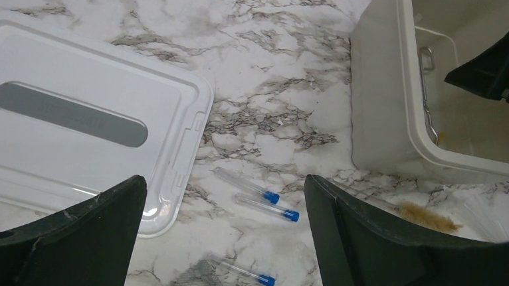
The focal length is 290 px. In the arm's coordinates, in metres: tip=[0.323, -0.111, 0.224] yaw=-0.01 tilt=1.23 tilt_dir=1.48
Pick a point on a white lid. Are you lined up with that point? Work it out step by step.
White lid: at (44, 154)
Spot straight below the gripper: (192, 220)
Error right in the image ≈ -0.164 m
Error up in the image ≈ 0.064 m
Image right, in the arm's axes = (cos(yaw), sin(yaw)) = (cos(-0.01), sin(-0.01)) = (1.000, -0.010)
Image up, in the arm's axes = (-sin(yaw), cos(yaw)) = (0.010, 1.000)
Move = error right * image right + error up * image up = -0.164 * (1.000, -0.010) + 0.064 * (0.010, 1.000) = (-0.163, 0.066) m
New position = tip + move = (0.323, -0.111) + (-0.163, 0.066) = (0.160, -0.045) m
Length of the move = sqrt((-0.163)^2 + 0.066^2) = 0.176 m
Lined up (within 0.02 m)? 0.176 >= 0.02, so no
